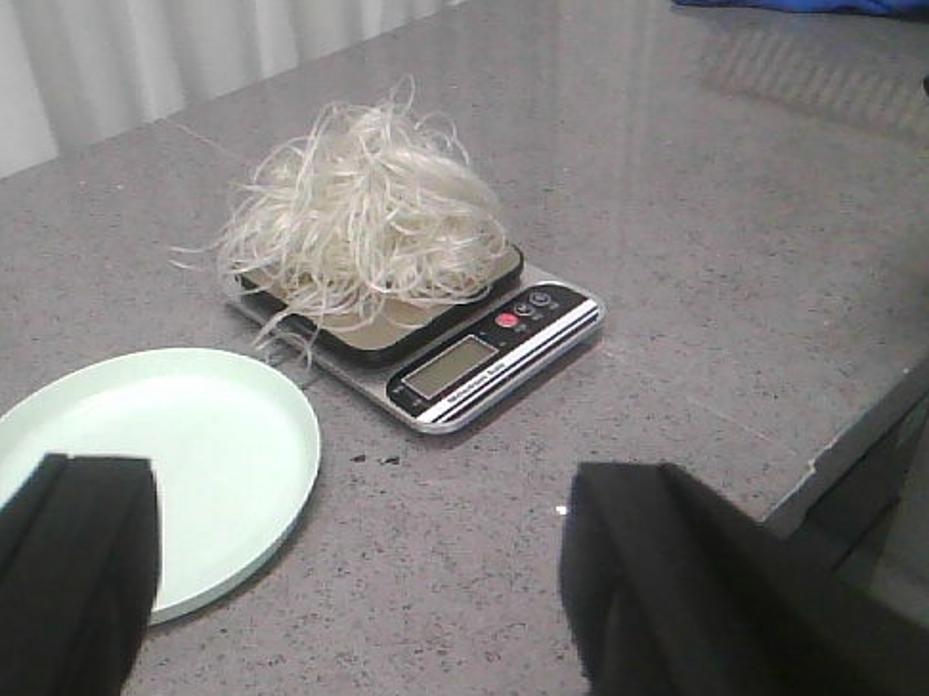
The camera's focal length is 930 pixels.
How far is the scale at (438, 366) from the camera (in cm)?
53.9
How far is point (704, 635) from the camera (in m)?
0.083
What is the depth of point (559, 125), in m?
0.784
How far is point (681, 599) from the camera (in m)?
0.088
